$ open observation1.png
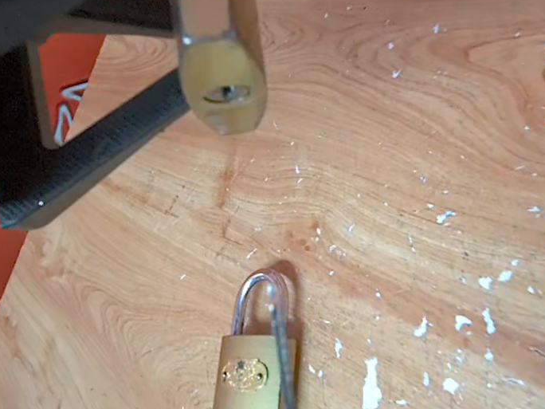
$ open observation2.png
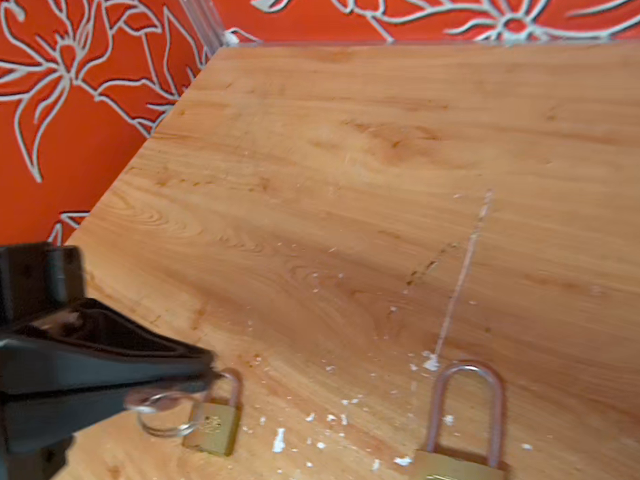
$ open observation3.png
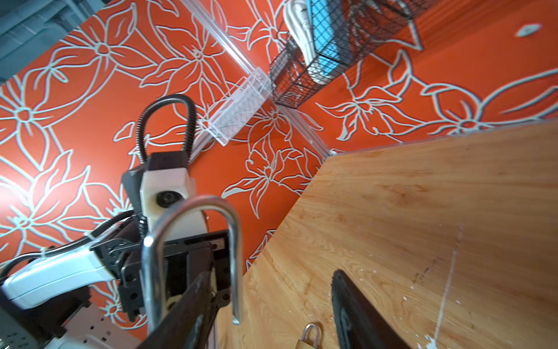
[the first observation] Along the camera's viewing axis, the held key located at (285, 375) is 25.4 centimeters out.
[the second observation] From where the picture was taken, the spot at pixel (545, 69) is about 53.7 centimeters away.
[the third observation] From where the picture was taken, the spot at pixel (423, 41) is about 36.5 centimeters away.
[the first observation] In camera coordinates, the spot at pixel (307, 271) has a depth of 27.8 centimeters.
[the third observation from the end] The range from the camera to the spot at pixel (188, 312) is 34.5 centimeters.
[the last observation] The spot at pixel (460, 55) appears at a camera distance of 34.2 centimeters.
